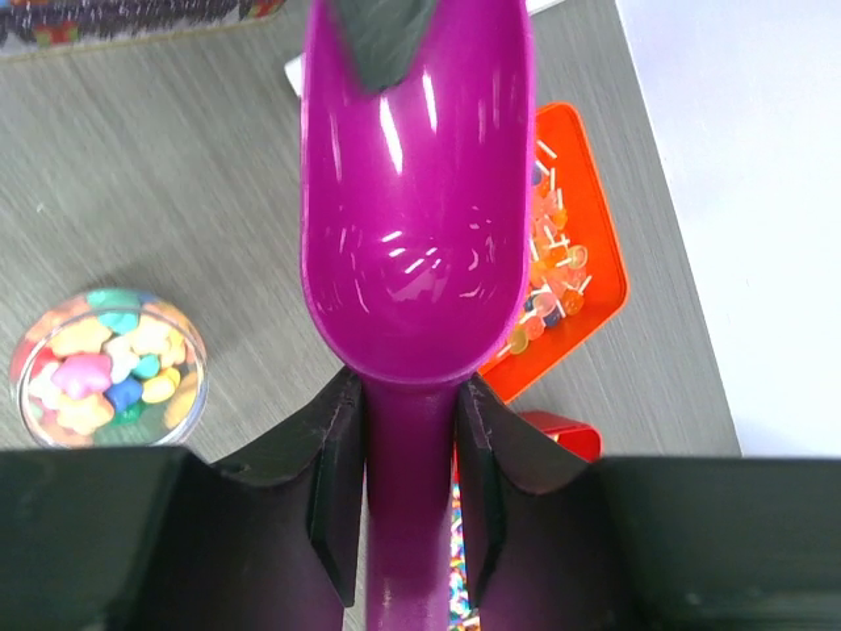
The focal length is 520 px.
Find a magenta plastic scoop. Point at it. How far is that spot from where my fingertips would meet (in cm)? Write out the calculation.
Where the fingertips would meet: at (412, 377), depth ~ 14.9 cm
Magenta plastic scoop: at (415, 170), depth ~ 13.4 cm
Ahead = object depth - fingertip depth = 13.4 - 14.9 = -1.5 cm
Right of the fingertips ~ 0.1 cm
Down from the fingertips ~ -5.6 cm
Distance = sqrt(ahead**2 + right**2 + down**2) = sqrt((-1.5)**2 + 0.1**2 + (-5.6)**2) = 5.8 cm
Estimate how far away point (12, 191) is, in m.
0.266
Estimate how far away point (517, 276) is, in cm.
12.8
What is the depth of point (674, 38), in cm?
48.7
